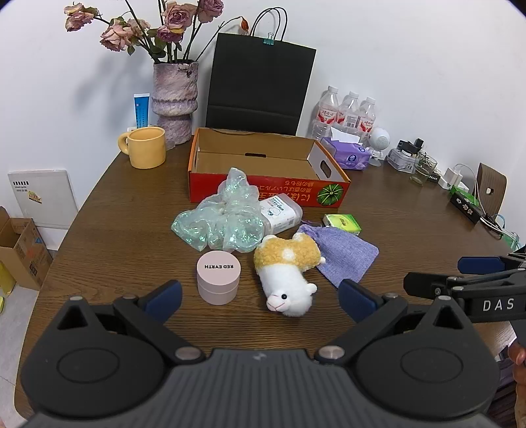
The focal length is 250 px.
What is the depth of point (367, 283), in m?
0.382
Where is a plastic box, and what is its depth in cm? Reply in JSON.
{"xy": [280, 210], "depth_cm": 42.2}
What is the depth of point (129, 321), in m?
0.072
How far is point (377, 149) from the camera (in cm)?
78.1
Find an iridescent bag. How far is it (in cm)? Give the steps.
Location: (219, 217)
Edge pixels: (196, 249), (258, 194)
Span in pixels = sqrt((258 - 196)^2 + (249 - 194)^2) = 83 px
True span ≈ 13.0 cm
Depth = focal length * true span / span in pixels = 250 * 13.0 / 83 = 39.2 cm
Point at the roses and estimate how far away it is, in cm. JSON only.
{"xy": [144, 26], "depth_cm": 41.4}
